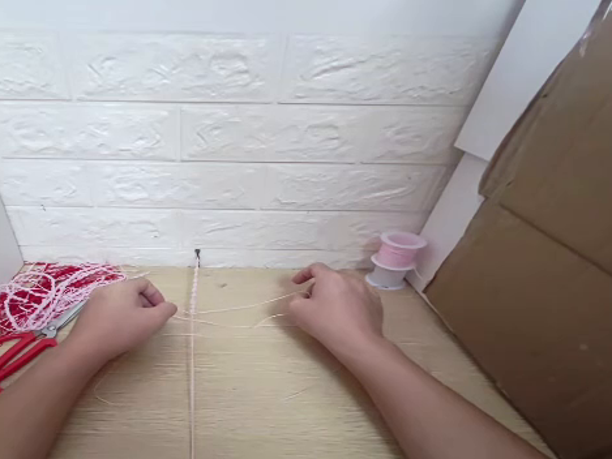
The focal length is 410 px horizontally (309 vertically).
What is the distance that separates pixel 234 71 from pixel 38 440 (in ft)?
1.452

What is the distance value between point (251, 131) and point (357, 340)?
29.4 cm

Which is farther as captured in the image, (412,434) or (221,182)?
(221,182)

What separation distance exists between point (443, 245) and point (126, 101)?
401 millimetres

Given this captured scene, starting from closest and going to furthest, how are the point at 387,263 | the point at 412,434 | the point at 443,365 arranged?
the point at 412,434 → the point at 443,365 → the point at 387,263

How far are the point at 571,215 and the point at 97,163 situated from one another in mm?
432

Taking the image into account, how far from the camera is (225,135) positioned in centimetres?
44.5

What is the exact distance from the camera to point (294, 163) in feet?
1.590

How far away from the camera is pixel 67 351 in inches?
11.18

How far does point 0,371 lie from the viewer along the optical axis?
1.016ft

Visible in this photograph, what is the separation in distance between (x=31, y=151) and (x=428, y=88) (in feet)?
1.353

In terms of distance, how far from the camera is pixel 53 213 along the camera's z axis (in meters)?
0.458

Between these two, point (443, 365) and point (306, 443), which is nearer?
point (306, 443)

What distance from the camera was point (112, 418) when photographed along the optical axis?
0.973 feet

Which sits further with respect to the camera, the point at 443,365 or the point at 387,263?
the point at 387,263

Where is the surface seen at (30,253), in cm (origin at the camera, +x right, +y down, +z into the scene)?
(-36.7, 3.8, 48.6)

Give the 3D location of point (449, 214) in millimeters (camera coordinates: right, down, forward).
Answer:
(153, -19, 526)

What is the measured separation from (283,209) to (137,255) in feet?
0.693

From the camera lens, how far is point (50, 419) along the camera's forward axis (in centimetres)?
24.6

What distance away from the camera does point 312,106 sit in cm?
44.9

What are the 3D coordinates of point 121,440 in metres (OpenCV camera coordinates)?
(-0.142, 0.222, 0.279)

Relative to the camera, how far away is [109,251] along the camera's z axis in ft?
1.682

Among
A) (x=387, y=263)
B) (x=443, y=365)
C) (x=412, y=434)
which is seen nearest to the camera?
(x=412, y=434)
